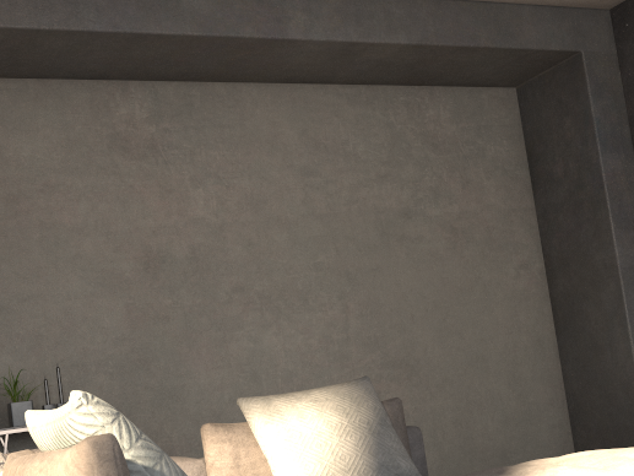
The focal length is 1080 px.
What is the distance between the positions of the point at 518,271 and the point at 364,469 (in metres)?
4.07

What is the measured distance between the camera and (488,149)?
754 centimetres

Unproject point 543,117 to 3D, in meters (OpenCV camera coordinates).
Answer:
(1.57, -0.83, 7.48)

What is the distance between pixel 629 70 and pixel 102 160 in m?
3.45

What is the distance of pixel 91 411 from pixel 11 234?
4.17 metres

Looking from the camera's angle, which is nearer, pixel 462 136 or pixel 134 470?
pixel 134 470

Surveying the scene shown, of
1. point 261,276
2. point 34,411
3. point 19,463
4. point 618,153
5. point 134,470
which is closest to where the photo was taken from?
point 134,470

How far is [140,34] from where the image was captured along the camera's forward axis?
5798 millimetres

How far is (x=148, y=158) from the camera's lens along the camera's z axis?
644cm

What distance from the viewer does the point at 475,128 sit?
24.7 ft

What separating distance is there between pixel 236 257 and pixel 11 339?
140 cm

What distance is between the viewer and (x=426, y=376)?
6.95m

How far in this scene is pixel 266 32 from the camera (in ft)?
20.0

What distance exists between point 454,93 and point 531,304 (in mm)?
1553

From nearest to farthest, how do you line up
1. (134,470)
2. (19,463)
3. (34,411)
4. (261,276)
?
(134,470)
(19,463)
(34,411)
(261,276)

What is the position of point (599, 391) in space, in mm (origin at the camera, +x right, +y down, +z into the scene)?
(1879, 1024, 7086)

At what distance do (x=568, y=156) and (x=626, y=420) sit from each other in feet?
5.90

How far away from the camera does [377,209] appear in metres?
7.05

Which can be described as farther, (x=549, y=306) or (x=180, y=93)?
(x=549, y=306)

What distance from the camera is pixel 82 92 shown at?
20.8 feet

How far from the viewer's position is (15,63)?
5969 mm

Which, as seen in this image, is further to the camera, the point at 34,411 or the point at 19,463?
the point at 34,411

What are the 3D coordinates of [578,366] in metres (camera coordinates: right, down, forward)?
(1.78, 0.87, 7.27)
